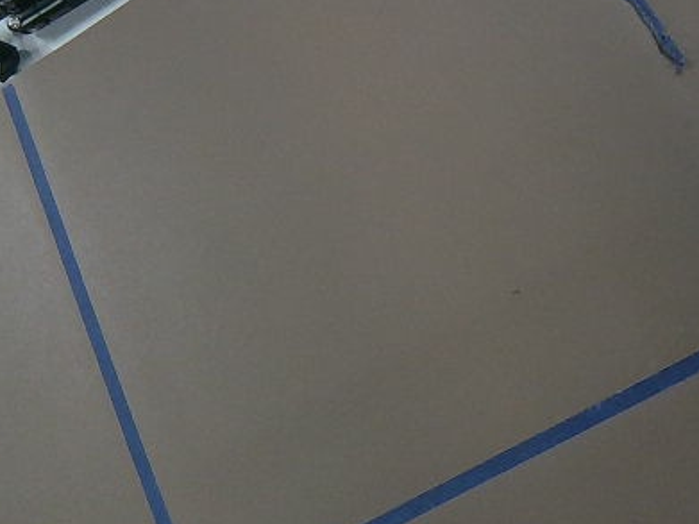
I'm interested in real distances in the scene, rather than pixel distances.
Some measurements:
The direct distance between point x=562, y=86 and point x=93, y=244 works out to 33.0 centimetres.
When point x=93, y=244 and point x=617, y=9 are compared by distance to the camera, the closer is point x=617, y=9.
The z-distance from the camera to point x=147, y=381 is 55.1 centimetres.
